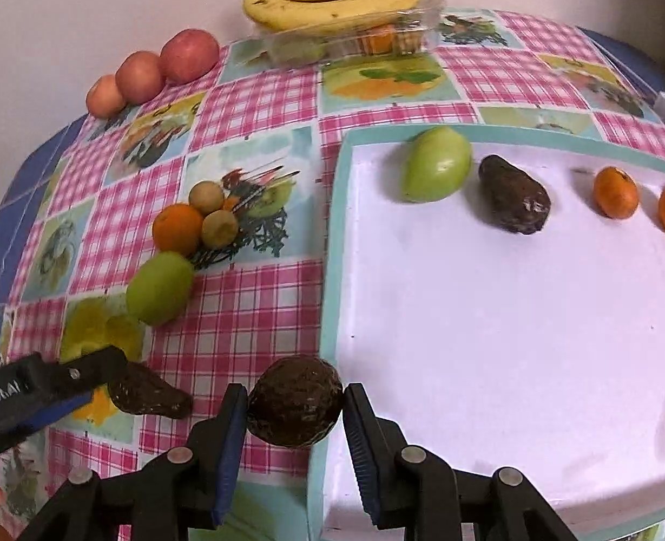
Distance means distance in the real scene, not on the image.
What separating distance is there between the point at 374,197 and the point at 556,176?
0.13 m

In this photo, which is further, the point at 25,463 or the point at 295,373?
the point at 25,463

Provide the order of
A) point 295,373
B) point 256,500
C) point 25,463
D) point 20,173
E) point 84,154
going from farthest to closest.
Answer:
point 20,173
point 84,154
point 25,463
point 256,500
point 295,373

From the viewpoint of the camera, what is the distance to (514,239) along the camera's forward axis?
175 millimetres

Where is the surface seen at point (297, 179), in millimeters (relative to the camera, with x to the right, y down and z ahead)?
(-24, -65, 231)

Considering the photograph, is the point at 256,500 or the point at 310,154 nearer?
the point at 256,500

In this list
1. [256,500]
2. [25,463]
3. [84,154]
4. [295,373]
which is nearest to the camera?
[295,373]

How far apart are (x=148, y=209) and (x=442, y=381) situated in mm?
265

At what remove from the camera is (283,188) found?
0.23 m

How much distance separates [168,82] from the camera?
0.38 meters

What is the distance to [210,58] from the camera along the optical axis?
33.8 cm

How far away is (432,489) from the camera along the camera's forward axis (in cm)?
6.0

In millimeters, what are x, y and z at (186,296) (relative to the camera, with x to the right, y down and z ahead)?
(-91, 15, 193)

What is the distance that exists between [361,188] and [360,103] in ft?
0.29

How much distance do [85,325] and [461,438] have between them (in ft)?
0.94

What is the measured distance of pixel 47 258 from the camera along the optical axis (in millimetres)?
277

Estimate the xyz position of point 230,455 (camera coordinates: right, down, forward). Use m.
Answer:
(-0.026, 0.049, 0.076)

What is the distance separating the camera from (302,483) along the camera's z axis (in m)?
0.14

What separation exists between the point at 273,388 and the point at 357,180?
0.15 m

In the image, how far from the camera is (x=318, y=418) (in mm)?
104

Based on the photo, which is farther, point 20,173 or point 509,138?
point 20,173

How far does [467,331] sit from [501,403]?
4.1 centimetres

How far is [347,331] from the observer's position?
0.17m
